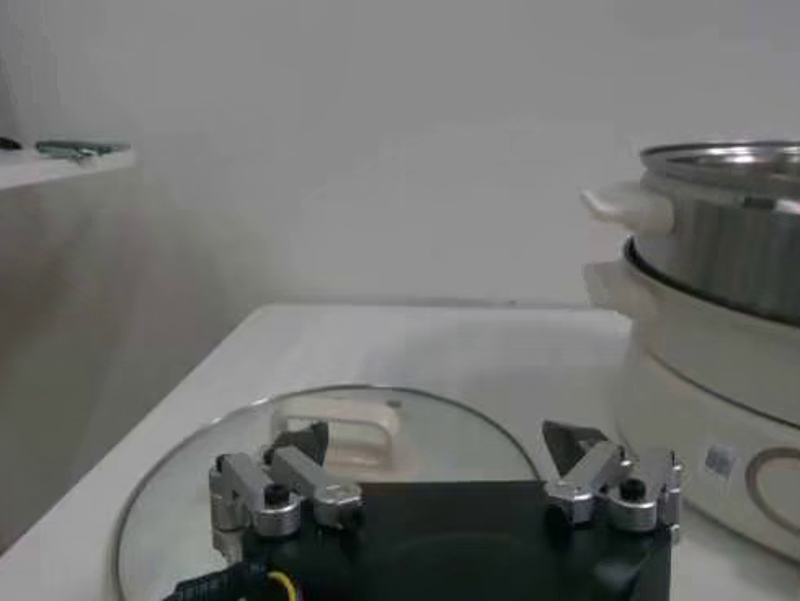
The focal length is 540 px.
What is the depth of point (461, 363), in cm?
56.1
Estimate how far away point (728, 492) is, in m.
0.31
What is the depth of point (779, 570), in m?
0.31
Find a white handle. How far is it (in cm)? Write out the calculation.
Pixel: (624, 204)
Opposite edges: (588, 207), (671, 207)
Size in pixels = 671 - 588 = 83 px
Real size ≈ 4.9 cm
Distance from the camera = focal length * real size / size in pixels = 540 * 4.9 / 83 = 31.9 cm
